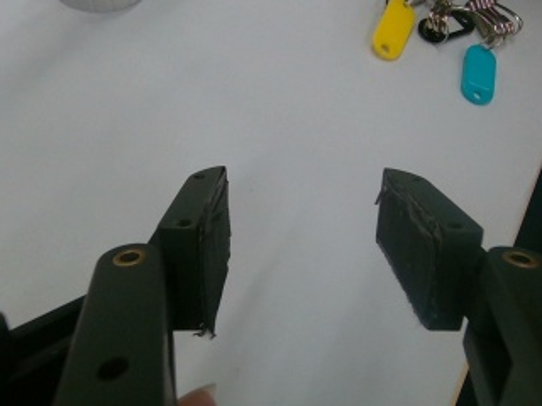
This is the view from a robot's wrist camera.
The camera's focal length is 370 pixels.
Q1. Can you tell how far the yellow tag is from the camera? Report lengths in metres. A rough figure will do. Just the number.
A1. 0.23

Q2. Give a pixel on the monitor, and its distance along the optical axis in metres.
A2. Not in this picture

